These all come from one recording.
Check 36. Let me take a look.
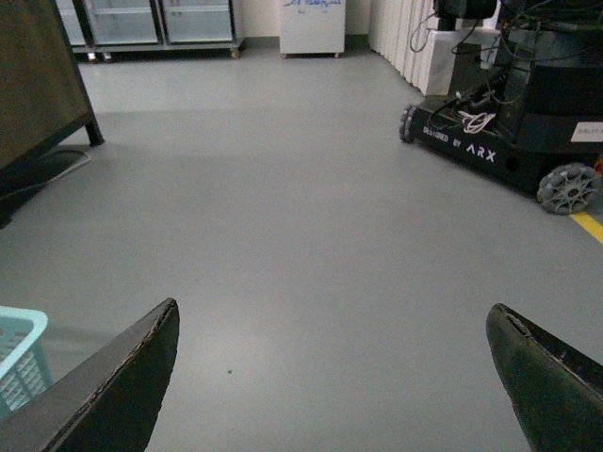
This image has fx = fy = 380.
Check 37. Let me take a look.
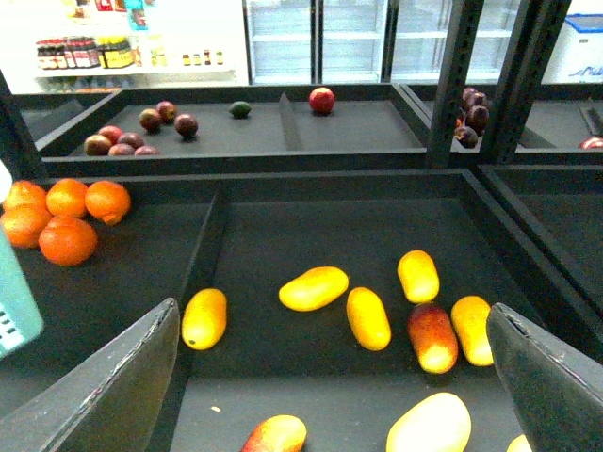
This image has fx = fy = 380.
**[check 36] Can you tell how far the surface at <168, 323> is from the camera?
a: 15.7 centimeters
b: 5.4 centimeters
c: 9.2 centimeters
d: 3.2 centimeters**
c

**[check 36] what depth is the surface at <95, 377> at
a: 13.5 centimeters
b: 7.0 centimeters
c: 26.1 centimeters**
b

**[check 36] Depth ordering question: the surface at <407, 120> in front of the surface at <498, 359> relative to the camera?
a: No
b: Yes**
a

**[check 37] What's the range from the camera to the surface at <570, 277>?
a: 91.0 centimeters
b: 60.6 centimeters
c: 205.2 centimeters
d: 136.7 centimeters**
b

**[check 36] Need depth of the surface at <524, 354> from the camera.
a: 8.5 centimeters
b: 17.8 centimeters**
a

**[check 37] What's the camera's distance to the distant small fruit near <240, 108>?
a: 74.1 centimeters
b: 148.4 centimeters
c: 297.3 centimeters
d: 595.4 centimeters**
b

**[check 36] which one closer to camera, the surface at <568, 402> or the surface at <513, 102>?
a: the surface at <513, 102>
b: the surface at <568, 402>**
b

